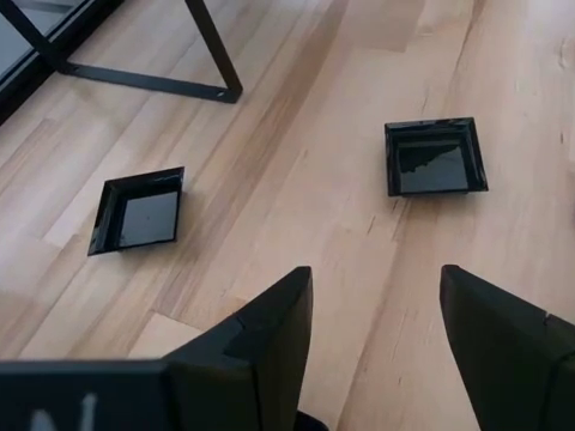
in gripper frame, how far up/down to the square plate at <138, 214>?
1.5in down.
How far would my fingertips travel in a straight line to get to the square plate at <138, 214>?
9.3in.
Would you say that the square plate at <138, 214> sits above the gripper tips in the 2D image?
Yes.
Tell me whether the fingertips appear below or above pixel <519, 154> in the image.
Below.
